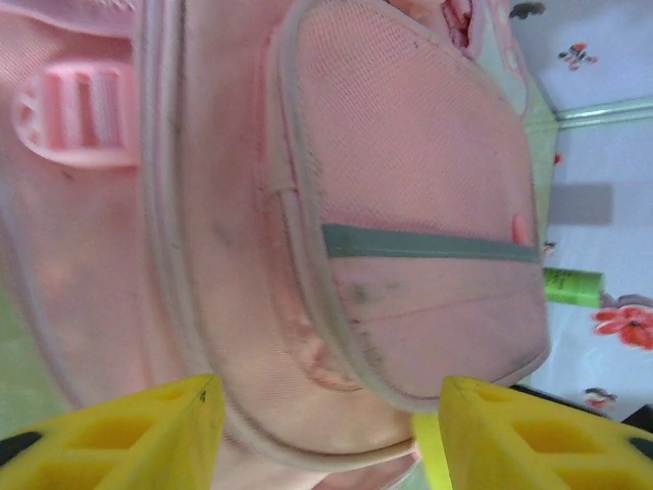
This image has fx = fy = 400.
The estimated depth of the spot at pixel <166, 210> from the camera is 110 mm.
The 3D distance between the spot at pixel <166, 210> and the spot at pixel <5, 358> comes to 109 mm.
The distance from the camera to the spot at pixel <574, 438> is 67 mm.
